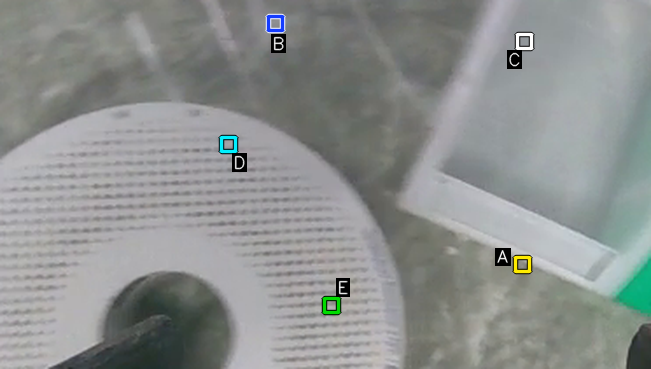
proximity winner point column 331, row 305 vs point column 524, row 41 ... point column 331, row 305
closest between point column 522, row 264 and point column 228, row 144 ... point column 228, row 144
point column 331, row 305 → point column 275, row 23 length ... 166 mm
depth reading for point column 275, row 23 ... 417 mm
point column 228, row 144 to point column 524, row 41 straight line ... 183 mm
